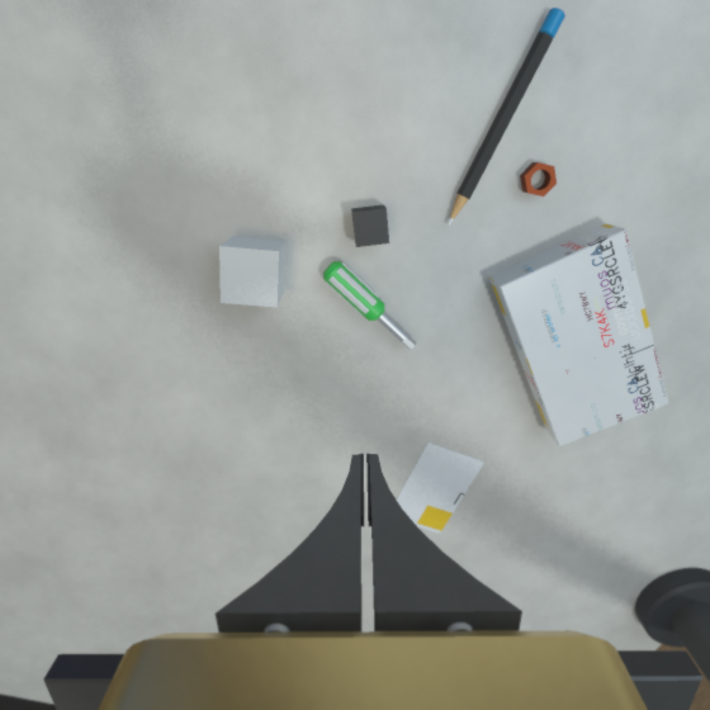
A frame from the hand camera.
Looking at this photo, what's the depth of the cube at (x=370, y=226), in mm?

The camera is 304 millimeters from the cube at (x=370, y=226).

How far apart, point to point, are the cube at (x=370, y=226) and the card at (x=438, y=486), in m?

Estimated: 0.24 meters.

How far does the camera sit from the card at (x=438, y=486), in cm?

Somewhere near 41 centimeters.

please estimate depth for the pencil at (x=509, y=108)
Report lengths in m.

Maybe 0.29 meters.

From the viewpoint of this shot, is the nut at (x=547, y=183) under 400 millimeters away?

Yep

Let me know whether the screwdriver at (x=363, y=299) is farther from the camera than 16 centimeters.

Yep

